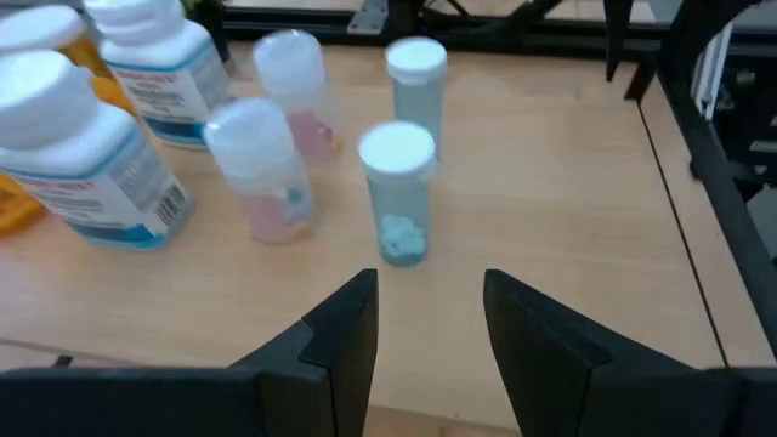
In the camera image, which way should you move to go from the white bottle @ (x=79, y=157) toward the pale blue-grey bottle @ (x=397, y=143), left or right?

Right.

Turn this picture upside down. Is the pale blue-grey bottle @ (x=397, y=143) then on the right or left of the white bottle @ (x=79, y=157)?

Left.

